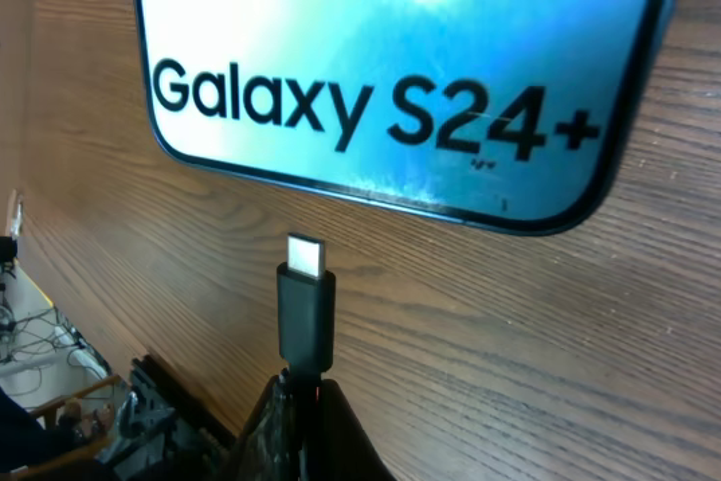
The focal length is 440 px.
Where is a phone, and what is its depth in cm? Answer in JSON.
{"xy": [435, 108], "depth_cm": 5.4}
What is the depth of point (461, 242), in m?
0.254
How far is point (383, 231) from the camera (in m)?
0.286
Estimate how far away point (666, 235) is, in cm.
19.5
